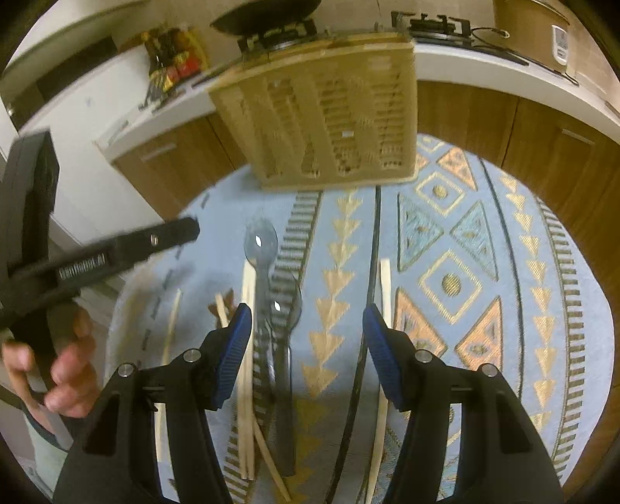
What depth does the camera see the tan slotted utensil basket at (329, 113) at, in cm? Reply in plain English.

Along the camera's viewing axis, the tan slotted utensil basket at (329, 113) is 17.6 centimeters out.

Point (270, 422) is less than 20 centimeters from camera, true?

Yes.

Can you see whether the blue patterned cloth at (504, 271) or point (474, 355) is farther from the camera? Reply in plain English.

Of the two, the blue patterned cloth at (504, 271) and point (474, 355), the farther is the blue patterned cloth at (504, 271).

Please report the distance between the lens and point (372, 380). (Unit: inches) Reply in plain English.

The z-distance from the camera to point (372, 380) is 5.8 inches.

